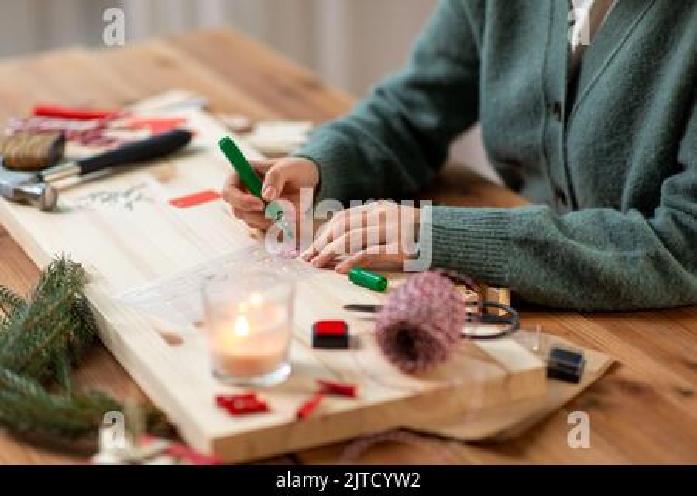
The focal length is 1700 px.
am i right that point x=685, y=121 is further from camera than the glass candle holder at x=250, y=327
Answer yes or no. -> Yes.
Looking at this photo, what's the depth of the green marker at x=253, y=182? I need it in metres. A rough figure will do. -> 1.51
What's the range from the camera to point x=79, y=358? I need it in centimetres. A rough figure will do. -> 134
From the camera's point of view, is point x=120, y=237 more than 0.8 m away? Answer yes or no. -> Yes.
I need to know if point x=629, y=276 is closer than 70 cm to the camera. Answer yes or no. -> No.
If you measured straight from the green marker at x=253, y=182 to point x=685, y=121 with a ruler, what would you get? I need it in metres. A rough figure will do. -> 0.38
